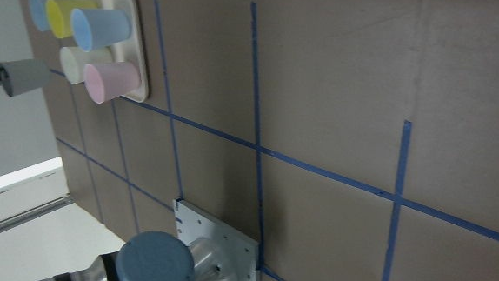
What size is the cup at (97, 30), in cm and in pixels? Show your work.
Actual size ≈ 10.1 cm
Endpoints: (73, 30), (130, 30)
Size in pixels = 130 − 73 = 57 px
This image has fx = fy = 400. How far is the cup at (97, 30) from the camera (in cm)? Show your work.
Distance = focal length × actual size ÷ size in pixels = 400 × 10.1 ÷ 57 = 70.9 cm
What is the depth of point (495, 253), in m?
0.433
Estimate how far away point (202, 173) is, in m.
0.782
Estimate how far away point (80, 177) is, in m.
1.290
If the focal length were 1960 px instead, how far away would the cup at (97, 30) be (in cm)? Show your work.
Distance = focal length × actual size ÷ size in pixels = 1960 × 10.1 ÷ 57 = 347.3 cm
